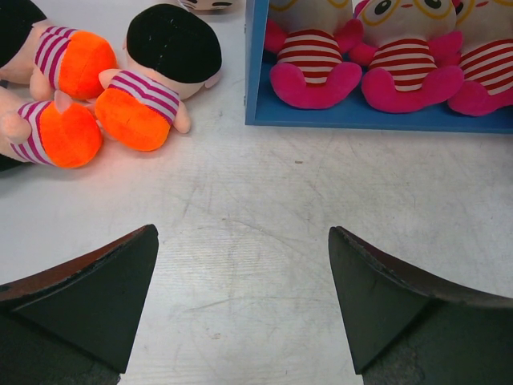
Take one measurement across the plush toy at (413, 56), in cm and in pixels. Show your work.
Real size ≈ 12.2 cm
Edge pixels: (350, 56), (450, 56)
Apparent size = 450 - 350 = 100 px
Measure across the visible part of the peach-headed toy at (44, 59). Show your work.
Real size ≈ 8.6 cm
Edge pixels: (29, 90), (62, 26)
Apparent size = √((62 - 29)² + (90 - 26)²) = 72 px
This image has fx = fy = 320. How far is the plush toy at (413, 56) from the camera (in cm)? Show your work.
Depth = focal length · real size / apparent size = 320 · 12.2 / 100 = 39.0 cm
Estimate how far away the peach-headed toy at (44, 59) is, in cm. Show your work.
Depth = focal length · real size / apparent size = 320 · 8.6 / 72 = 38.2 cm
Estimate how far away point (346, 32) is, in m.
0.390
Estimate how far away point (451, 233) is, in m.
0.395
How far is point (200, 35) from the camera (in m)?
0.366
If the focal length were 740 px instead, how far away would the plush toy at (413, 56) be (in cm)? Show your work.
Depth = focal length · real size / apparent size = 740 · 12.2 / 100 = 90.3 cm
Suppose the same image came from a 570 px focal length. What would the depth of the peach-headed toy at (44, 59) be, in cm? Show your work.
Depth = focal length · real size / apparent size = 570 · 8.6 / 72 = 68.1 cm
